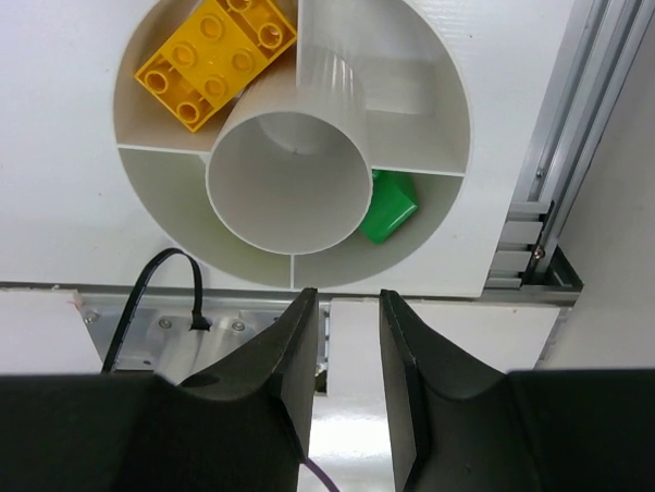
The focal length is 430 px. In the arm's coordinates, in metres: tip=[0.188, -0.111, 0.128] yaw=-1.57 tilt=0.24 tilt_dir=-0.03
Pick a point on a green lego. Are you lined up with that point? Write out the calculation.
Green lego: at (390, 207)
Where the gripper would land: (347, 244)
Error right in the image ≈ 0.021 m
Error up in the image ≈ -0.011 m (measured parallel to the ground, though from here the point appears above the landing spot)
Image right, in the arm's axes = (cos(yaw), sin(yaw)) = (cos(-1.57), sin(-1.57)) = (0.001, -1.000)
Image up, in the arm's axes = (-sin(yaw), cos(yaw)) = (1.000, 0.001)
Move = error right × image right + error up × image up = 0.021 × (0.001, -1.000) + (-0.011) × (1.000, 0.001) = (-0.011, -0.021) m
New position = tip + move = (0.188, -0.111) + (-0.011, -0.021) = (0.177, -0.132) m
Length of the move = √((-0.011)² + (-0.021)²) = 0.024 m
Lined up (within 0.02 m)? 0.024 ≥ 0.02, so no
